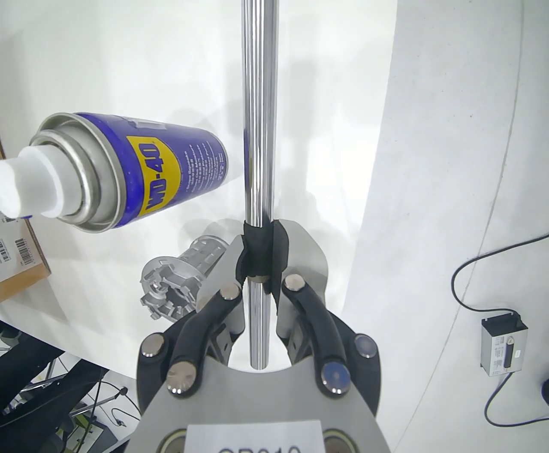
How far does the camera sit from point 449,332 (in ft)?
2.44

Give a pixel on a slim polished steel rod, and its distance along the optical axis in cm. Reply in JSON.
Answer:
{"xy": [257, 129], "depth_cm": 9.1}

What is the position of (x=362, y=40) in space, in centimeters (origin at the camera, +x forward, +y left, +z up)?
(10.4, -5.2, 10.2)

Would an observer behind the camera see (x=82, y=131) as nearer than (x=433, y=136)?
Yes

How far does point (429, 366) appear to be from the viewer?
81.1 centimetres

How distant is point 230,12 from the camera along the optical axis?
4.48 inches

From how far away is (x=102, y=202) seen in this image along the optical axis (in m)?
0.07

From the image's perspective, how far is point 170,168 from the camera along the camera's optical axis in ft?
0.30

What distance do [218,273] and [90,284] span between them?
0.820 ft

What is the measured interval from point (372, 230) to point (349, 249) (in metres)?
0.63

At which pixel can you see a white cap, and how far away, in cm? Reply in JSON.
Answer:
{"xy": [39, 181], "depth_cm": 5.4}

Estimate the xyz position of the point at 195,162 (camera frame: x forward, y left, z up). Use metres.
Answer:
(0.109, 0.038, 0.034)

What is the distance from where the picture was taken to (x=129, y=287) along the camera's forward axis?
23.1 cm

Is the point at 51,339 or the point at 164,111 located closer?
the point at 164,111

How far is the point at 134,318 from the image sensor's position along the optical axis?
25.1cm

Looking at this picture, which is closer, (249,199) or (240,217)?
(249,199)

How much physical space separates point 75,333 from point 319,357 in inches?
16.42

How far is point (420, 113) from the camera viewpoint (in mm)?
566

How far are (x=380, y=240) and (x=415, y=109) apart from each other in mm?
417
